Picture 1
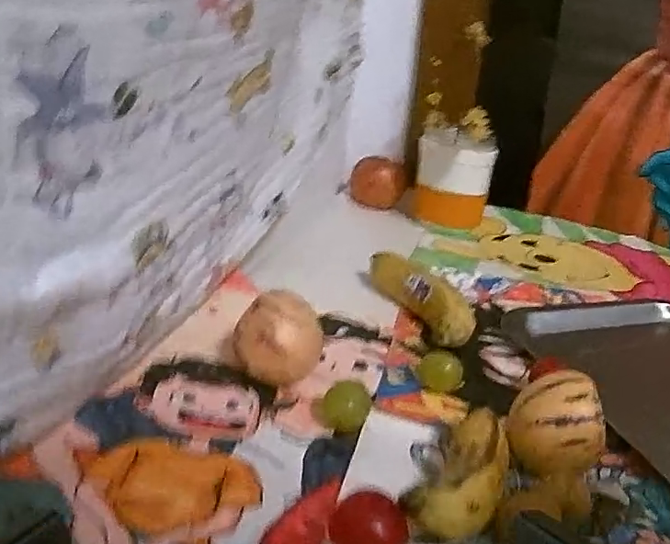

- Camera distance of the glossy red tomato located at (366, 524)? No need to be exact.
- 10 in
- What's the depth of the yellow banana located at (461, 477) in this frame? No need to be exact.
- 11 in
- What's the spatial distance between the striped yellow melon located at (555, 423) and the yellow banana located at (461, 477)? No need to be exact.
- 3 in
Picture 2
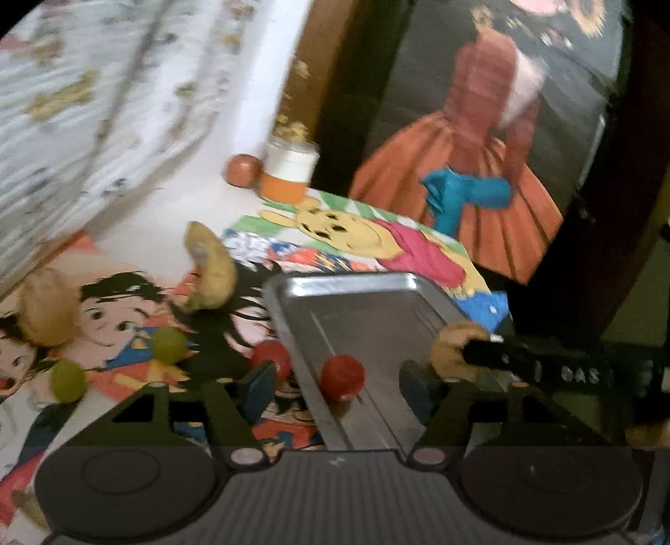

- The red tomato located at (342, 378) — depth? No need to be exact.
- 8 in
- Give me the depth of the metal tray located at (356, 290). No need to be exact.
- 13 in
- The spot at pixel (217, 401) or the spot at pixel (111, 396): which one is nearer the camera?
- The spot at pixel (217, 401)
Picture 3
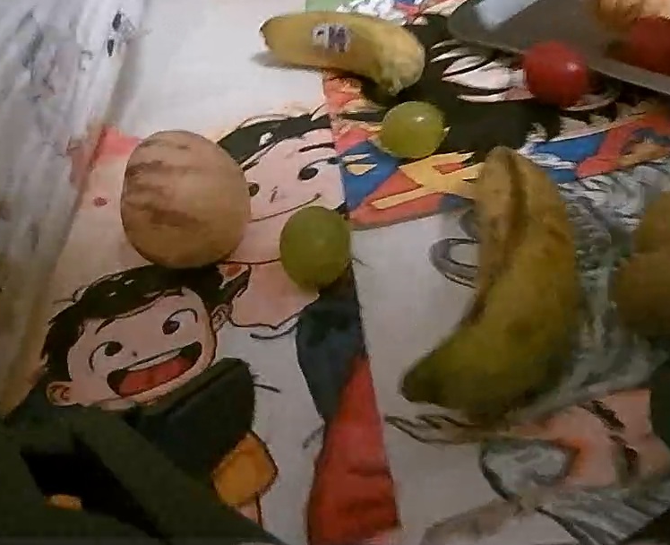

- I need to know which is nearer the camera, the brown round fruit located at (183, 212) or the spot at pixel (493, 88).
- The brown round fruit located at (183, 212)
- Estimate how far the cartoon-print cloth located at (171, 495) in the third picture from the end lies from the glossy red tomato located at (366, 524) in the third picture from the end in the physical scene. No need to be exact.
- 3 in
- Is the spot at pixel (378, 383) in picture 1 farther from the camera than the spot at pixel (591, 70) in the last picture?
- Yes
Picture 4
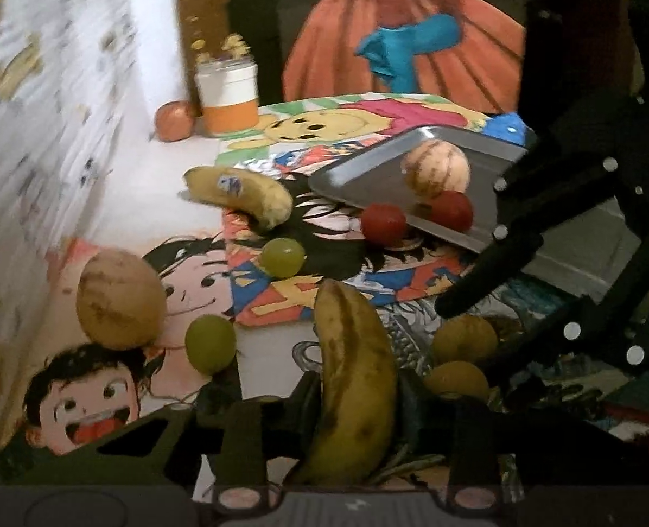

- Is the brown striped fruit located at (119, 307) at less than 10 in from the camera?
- Yes
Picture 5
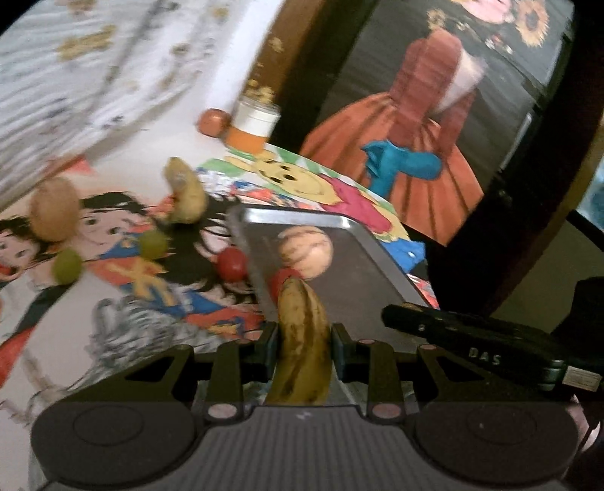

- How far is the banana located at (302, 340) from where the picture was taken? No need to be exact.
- 5 in
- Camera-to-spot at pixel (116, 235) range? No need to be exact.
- 8 in
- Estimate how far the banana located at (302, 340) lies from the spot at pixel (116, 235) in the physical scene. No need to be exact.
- 8 in
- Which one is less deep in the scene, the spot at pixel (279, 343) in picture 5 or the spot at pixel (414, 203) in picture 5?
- The spot at pixel (279, 343) in picture 5
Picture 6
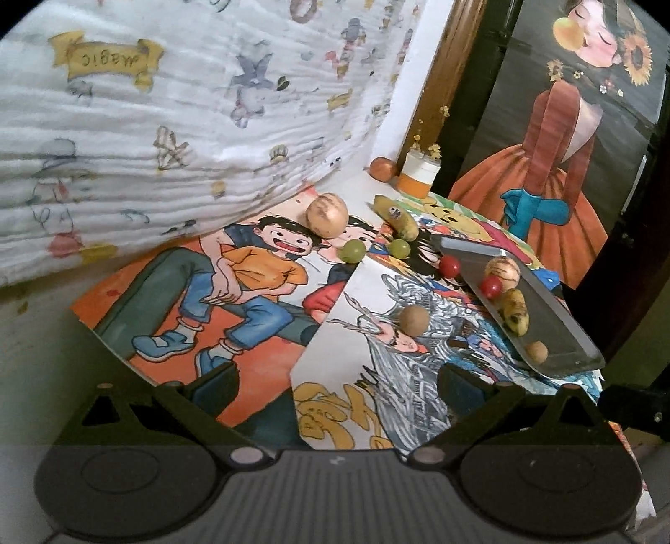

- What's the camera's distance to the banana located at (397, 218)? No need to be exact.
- 18 in
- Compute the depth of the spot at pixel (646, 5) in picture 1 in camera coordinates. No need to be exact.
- 34 in
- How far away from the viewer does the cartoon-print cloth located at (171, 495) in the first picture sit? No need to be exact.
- 11 in
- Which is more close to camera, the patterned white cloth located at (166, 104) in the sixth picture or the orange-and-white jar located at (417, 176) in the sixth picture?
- The patterned white cloth
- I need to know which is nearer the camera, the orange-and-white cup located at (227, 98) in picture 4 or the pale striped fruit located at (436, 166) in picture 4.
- The pale striped fruit
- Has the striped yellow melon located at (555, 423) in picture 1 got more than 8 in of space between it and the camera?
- Yes
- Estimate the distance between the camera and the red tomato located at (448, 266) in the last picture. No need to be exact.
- 15 in
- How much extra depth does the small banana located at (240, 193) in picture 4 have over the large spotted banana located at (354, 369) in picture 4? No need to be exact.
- 7 in
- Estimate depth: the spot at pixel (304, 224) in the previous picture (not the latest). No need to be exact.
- 14 in
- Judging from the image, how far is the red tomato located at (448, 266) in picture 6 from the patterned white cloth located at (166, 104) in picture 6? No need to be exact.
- 14 in
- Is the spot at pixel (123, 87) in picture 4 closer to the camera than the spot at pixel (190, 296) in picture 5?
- No
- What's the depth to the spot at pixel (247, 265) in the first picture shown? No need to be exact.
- 22 in
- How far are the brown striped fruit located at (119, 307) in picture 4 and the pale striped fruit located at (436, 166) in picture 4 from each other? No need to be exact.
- 9 in
